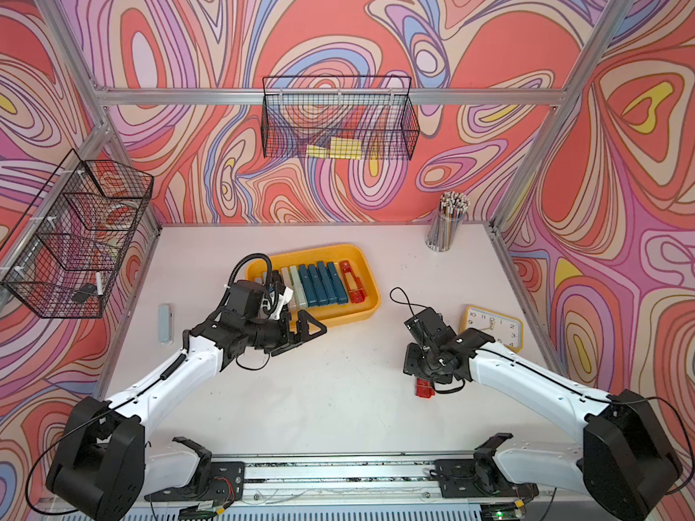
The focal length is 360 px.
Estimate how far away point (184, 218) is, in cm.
125.2
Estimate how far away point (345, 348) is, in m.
0.94
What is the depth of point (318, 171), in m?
1.12
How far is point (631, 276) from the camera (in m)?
0.75
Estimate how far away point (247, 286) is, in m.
0.67
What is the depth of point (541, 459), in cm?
54.8
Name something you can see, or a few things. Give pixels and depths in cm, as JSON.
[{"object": "yellow plastic storage tray", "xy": [362, 258], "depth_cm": 105.5}, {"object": "pencil holder cup with pencils", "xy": [453, 206], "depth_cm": 102.6}, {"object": "yellow item in back basket", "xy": [347, 148], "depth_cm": 94.0}]
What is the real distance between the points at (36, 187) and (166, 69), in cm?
40.9
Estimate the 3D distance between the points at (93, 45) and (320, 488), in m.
1.11
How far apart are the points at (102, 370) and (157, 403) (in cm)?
62.0
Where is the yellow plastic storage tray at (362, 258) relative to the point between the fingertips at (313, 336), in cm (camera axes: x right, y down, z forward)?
14.7, -17.5, 25.5
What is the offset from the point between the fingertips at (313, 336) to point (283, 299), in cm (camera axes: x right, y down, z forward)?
-6.5, -8.5, -2.1
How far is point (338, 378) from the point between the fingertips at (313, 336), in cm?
16.6
